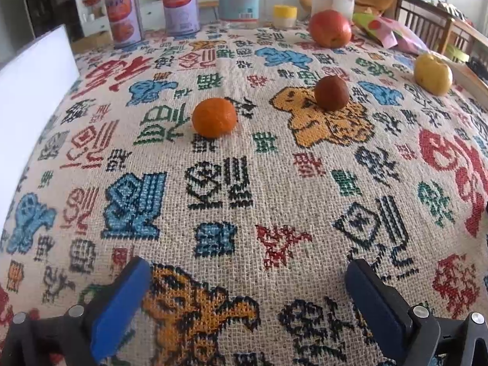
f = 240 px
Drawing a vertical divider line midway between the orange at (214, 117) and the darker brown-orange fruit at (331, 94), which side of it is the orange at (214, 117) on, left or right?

left

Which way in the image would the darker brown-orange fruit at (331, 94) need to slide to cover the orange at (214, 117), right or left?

left

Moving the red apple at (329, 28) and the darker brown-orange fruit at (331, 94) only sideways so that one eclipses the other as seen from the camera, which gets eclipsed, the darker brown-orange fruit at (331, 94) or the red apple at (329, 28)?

the red apple

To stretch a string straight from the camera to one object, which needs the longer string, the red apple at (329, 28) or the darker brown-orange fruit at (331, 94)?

the red apple

